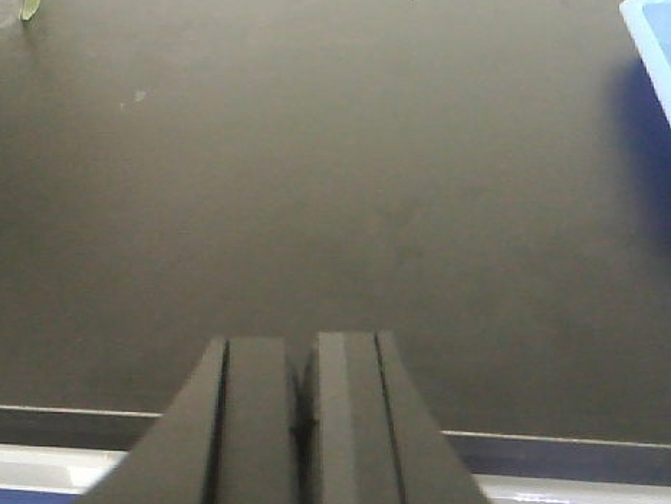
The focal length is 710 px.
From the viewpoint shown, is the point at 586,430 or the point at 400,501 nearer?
the point at 400,501

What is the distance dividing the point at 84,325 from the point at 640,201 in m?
0.27

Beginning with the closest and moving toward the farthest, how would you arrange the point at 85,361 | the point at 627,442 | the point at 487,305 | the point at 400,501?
the point at 400,501 → the point at 627,442 → the point at 85,361 → the point at 487,305

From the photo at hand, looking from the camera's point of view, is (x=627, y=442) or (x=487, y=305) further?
(x=487, y=305)

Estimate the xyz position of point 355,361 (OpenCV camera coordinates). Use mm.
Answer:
(3, 16, 105)

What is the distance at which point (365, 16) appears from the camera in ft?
1.80

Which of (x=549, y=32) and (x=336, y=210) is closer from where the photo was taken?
(x=336, y=210)

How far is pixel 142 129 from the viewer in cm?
41.4

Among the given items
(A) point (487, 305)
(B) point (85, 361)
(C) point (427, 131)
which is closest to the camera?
(B) point (85, 361)

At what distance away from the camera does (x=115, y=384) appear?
270 mm

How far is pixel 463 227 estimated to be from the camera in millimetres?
344

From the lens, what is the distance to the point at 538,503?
26.5cm

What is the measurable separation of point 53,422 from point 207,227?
11.7 cm

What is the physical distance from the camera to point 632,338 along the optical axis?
0.954ft

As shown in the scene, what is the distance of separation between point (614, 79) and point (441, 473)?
436mm

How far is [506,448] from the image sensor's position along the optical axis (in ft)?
0.84

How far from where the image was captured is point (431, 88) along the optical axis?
1.495 ft

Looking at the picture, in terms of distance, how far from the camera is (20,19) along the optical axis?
1.792 feet

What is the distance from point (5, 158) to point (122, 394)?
7.65 inches

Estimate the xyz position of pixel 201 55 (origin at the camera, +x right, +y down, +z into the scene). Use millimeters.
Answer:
(-95, -141, 496)

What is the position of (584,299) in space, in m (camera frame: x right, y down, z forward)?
(0.104, 0.020, 0.307)

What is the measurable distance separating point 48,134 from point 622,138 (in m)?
0.33

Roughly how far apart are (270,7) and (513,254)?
336 millimetres
